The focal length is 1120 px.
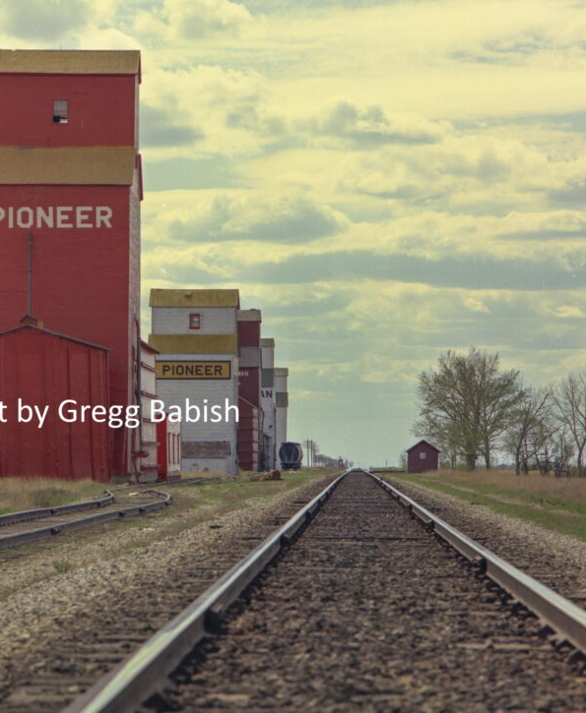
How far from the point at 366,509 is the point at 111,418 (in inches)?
709

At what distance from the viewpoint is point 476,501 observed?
86.2 ft

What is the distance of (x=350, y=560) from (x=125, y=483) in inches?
1083

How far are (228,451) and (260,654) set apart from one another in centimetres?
6241

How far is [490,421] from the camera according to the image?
70087 mm

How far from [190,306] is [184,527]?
54.0 m

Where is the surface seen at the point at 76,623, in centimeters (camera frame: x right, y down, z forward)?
(-139, 171, 719)

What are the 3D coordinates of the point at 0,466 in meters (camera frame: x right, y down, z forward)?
(-9.06, 3.42, 34.55)

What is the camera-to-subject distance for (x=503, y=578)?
876 cm

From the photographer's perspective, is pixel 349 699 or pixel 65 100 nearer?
pixel 349 699

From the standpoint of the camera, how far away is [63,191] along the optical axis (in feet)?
123

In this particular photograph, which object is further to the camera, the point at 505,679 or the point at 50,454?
the point at 50,454

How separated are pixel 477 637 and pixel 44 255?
32.6 metres

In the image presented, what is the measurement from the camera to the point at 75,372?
3520 cm

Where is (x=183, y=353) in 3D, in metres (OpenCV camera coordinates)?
(-6.71, -0.18, 68.65)

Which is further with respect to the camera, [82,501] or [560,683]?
[82,501]

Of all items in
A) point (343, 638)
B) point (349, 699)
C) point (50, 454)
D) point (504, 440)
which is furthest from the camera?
point (504, 440)

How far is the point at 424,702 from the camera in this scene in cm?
488

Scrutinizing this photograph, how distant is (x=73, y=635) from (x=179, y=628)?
3.39ft

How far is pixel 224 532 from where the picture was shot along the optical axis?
49.6 ft

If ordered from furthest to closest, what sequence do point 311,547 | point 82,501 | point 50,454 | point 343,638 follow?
1. point 50,454
2. point 82,501
3. point 311,547
4. point 343,638

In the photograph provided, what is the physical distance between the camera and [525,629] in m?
6.81

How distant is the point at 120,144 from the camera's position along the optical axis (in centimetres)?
3885
